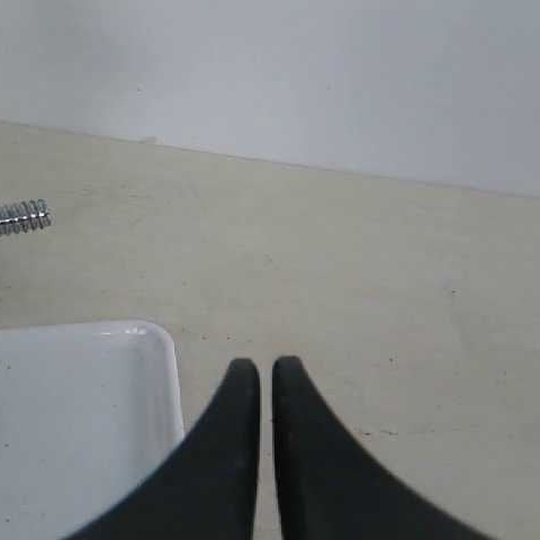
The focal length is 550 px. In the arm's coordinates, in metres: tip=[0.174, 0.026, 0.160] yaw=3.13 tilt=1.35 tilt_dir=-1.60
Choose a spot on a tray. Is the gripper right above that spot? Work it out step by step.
Tray: pixel (59, 405)
Spot straight below the gripper: below the image
Gap right in the image: about -0.110 m
Gap up in the image: about 0.150 m
Image right, in the arm's axes = (cos(yaw), sin(yaw)) = (cos(3.13), sin(3.13)) = (-1.000, 0.012)
Image up, in the arm's axes = (-sin(yaw), cos(yaw)) = (-0.012, -1.000)
Move = gap right * image right + gap up * image up = -0.110 * (-1.000, 0.012) + 0.150 * (-0.012, -1.000) = (0.108, -0.151) m
Target = tip + move = (0.174, 0.026) + (0.108, -0.151) = (0.282, -0.125) m
Distance to move = sqrt(0.108^2 + (-0.151)^2) = 0.186 m
Lined up (within 0.02 m)? 0.186 >= 0.02, so no
